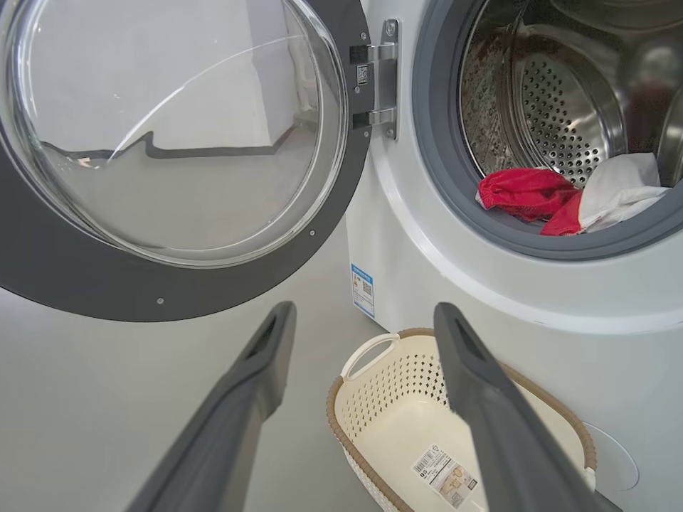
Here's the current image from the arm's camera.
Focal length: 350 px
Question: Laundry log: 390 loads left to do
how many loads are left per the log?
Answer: There are 390 loads left to do.

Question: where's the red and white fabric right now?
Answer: It's inside the washing machine drum, lying at the front by the opening.

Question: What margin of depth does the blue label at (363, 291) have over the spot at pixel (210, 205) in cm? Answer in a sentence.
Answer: Behind the spot at pixel (210, 205), at a greater camera distance, sits the blue label at (363, 291), by 28.5 centimeters.

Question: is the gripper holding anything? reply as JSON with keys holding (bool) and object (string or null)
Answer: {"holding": false, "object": null}

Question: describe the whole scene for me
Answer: A white front-loading washing machine stands with its round door swung open to the left, and some red and white fabric is in the metal drum. A cream plastic basket with a brown rim sits on the floor in front of it. Two dark gripper fingers reach in from the bottom of the view.

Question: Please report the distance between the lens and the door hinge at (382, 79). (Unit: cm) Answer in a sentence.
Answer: The photo places the door hinge at (382, 79) at a depth of 45.7 centimeters.

